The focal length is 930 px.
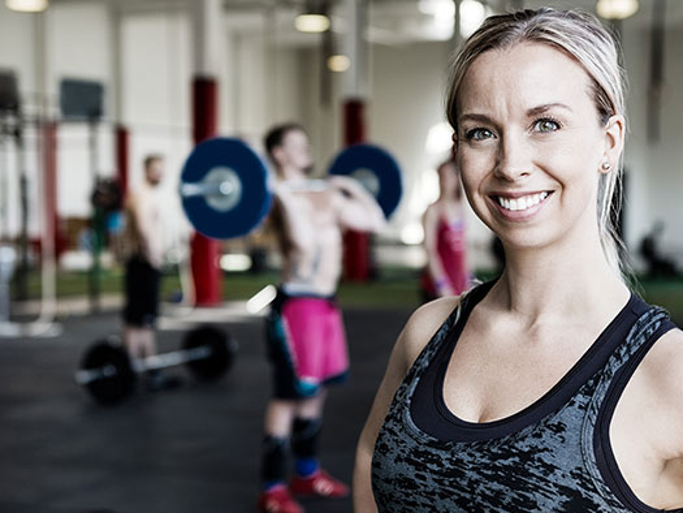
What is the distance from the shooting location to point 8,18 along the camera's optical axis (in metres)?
11.4

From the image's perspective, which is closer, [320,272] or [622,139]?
[622,139]

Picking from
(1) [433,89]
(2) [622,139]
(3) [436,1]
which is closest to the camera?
(2) [622,139]

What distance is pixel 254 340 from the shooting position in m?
6.69

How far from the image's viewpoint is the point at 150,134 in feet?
42.9

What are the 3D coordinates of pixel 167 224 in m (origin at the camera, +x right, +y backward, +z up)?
(-2.44, -13.01, 0.45)

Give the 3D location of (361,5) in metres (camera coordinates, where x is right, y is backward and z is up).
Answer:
(0.20, -9.36, 2.53)

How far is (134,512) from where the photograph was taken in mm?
2937

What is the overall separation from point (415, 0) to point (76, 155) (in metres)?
4.92

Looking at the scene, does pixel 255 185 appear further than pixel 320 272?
No

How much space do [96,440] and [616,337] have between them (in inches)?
137

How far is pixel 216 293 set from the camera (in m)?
8.62

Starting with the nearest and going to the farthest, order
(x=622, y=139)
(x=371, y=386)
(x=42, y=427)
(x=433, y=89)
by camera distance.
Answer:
(x=622, y=139), (x=42, y=427), (x=371, y=386), (x=433, y=89)

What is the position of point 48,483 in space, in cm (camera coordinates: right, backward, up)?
(-102, -325, -79)

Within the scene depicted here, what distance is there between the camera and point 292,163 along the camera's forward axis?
3027mm

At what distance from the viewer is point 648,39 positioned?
41.3 feet

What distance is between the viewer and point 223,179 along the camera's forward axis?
7.98 feet

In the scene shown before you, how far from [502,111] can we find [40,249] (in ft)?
38.5

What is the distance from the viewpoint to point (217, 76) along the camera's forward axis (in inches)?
334

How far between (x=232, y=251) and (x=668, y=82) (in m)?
6.62

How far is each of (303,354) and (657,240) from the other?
1038 centimetres

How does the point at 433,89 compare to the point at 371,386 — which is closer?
the point at 371,386

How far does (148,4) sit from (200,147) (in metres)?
10.7
